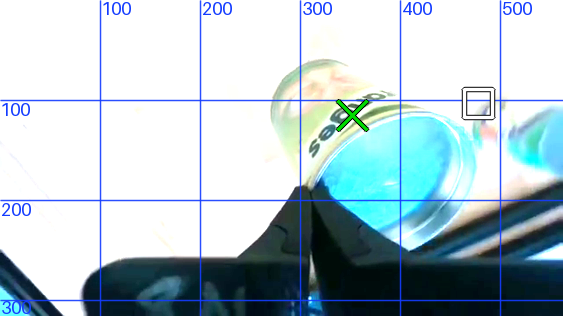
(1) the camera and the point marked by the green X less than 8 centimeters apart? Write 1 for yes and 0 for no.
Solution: 0
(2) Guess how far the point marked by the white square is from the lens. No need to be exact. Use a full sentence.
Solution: Measured from the camera, the point marked by the white square is 32 centimeters away.
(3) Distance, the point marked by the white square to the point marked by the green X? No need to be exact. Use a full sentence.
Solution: The distance separating the point marked by the white square and the point marked by the green X is roughly 30 centimeters.
